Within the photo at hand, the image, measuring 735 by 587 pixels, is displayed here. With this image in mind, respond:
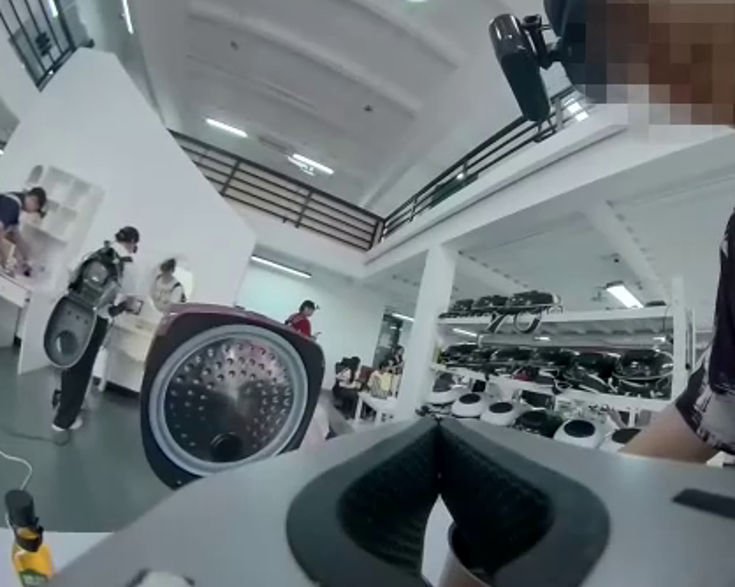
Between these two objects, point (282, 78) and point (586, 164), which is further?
point (282, 78)

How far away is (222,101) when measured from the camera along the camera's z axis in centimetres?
611.7

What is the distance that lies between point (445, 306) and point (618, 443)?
1.971 meters

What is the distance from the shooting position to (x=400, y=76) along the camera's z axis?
4598 mm

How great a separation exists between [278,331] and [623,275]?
3.896 metres

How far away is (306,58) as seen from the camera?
4.579 m

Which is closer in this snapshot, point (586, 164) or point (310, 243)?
point (586, 164)

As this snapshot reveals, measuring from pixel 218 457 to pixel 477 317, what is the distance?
6.526 feet

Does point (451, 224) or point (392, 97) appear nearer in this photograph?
point (451, 224)

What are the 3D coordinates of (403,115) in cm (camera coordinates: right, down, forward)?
(67.4, -417.0, 547.0)

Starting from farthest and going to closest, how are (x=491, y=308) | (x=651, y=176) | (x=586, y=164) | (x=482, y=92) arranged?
(x=482, y=92) → (x=491, y=308) → (x=586, y=164) → (x=651, y=176)

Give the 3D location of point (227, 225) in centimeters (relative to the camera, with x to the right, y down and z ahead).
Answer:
(-163.6, -76.2, 298.7)

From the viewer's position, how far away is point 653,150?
0.791 metres

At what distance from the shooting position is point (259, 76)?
5.217 meters

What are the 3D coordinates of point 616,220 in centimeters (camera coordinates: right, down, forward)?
(210.6, -64.7, 161.1)

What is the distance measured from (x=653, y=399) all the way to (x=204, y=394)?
1.527 metres

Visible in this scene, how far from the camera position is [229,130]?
691.8cm

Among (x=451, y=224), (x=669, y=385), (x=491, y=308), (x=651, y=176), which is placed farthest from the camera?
(x=451, y=224)

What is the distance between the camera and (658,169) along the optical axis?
821 millimetres

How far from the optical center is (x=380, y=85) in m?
4.861

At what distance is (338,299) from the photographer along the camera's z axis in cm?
626.0

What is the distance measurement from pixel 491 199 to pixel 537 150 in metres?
0.594

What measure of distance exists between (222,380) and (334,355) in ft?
19.426
